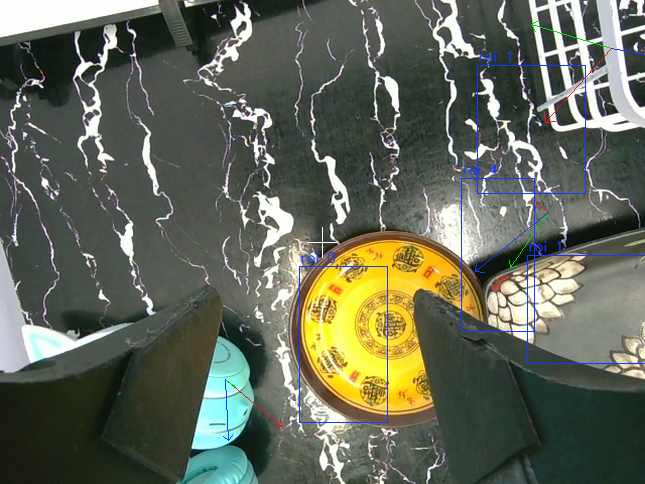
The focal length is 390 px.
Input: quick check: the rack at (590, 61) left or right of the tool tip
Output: Right
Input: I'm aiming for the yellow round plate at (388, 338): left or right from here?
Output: Right
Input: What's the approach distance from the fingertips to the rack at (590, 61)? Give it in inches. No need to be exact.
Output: 8in
